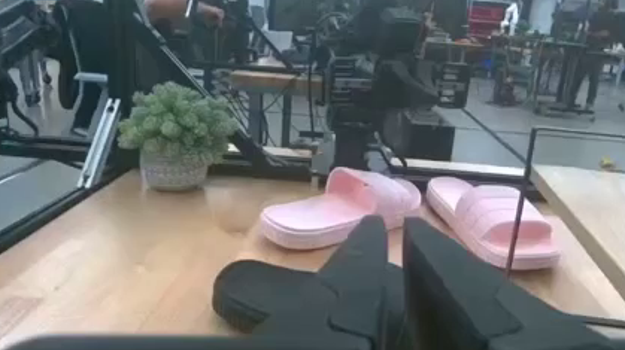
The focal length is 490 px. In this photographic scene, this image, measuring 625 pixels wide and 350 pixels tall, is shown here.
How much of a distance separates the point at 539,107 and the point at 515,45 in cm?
67.8

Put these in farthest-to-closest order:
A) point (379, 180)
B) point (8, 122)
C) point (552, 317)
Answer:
point (8, 122)
point (379, 180)
point (552, 317)

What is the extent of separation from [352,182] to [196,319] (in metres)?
0.278

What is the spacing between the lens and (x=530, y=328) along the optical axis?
0.200 ft

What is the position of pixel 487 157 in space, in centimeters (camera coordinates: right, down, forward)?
(135.2, -13.9, 365.9)

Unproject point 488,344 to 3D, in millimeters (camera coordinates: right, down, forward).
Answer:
(22, 21, 60)

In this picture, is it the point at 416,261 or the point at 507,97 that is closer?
the point at 416,261

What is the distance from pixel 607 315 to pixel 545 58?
492.4 centimetres

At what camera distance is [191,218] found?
621mm

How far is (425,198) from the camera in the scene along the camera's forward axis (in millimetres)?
732

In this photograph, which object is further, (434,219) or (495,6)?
(495,6)

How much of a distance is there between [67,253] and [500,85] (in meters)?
4.902

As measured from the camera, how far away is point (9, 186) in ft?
2.254

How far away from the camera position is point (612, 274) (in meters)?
0.237

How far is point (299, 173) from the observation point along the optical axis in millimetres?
779

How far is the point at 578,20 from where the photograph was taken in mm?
4559

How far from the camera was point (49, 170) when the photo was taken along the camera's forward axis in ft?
2.503

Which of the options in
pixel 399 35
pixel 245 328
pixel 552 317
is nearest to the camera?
pixel 552 317

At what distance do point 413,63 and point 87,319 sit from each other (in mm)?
425

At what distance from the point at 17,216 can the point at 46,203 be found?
0.153ft

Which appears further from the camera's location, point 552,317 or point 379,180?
point 379,180

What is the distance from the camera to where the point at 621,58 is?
4529 millimetres

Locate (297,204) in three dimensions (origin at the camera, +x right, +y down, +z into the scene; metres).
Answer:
(-0.017, 0.037, 0.605)
